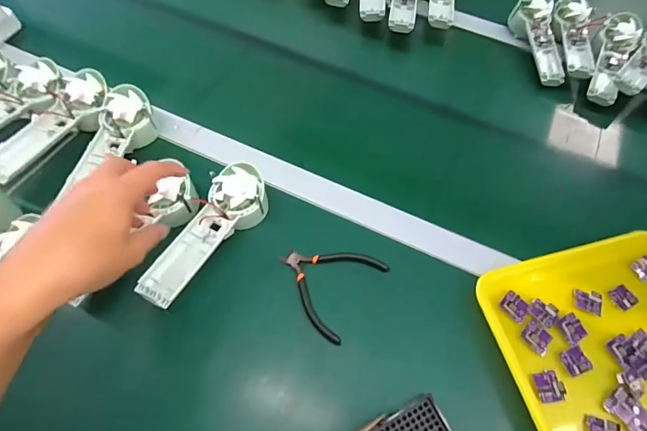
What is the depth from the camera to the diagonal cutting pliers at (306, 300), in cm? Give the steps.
Edges: (286, 265), (387, 265)
Actual span across the line of sight: about 11.4 cm
Span in the image = 387 - 286 = 101 px
Focal length: about 390 px
Distance from the camera = focal length * actual span / span in the image = 390 * 11.4 / 101 = 44.0 cm
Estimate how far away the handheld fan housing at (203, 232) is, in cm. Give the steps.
Edges: (260, 174), (140, 296)
Actual span across the line of sight: about 19.1 cm
Span in the image = sqrt((260 - 140)^2 + (296 - 174)^2) = 171 px
Distance from the camera = focal length * actual span / span in the image = 390 * 19.1 / 171 = 43.6 cm
